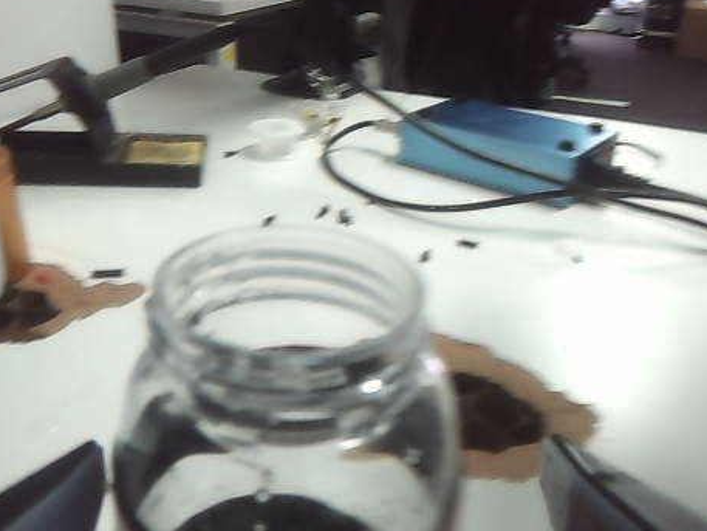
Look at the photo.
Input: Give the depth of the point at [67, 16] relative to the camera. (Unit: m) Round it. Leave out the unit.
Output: 0.69
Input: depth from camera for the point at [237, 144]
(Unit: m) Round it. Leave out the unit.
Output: 0.57
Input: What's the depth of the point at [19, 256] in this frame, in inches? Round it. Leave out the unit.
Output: 15
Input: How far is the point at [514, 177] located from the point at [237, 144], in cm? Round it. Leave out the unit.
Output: 22
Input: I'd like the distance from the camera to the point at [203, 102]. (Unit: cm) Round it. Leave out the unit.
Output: 66
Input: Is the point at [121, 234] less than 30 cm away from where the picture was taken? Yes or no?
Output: No
